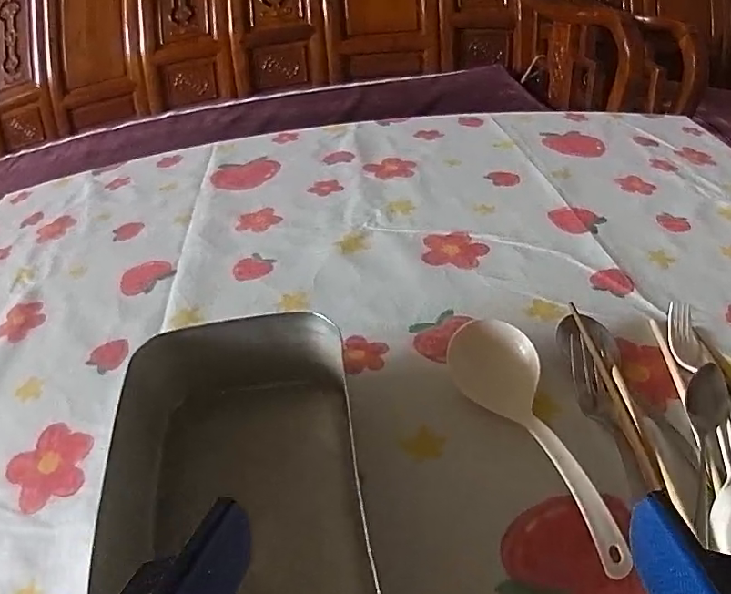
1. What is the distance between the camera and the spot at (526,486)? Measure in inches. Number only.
10.6
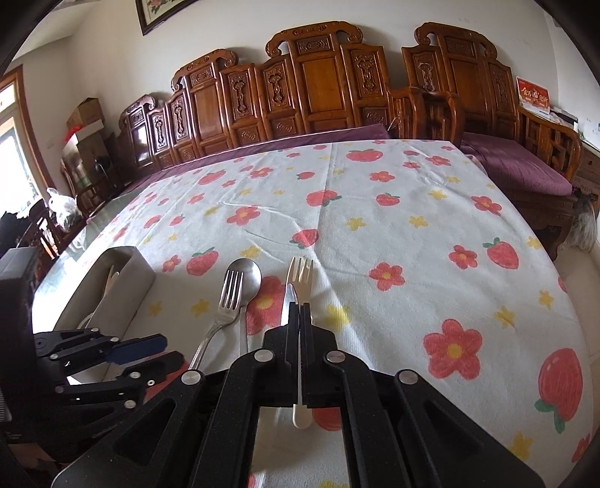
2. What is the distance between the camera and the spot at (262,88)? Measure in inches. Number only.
40.0
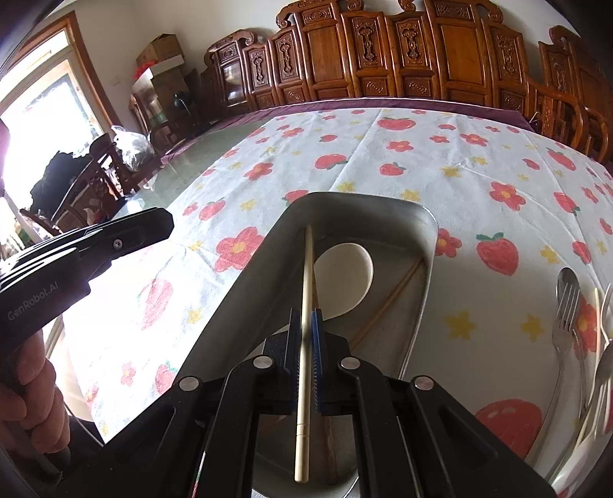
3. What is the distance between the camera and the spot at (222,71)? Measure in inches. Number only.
47.7
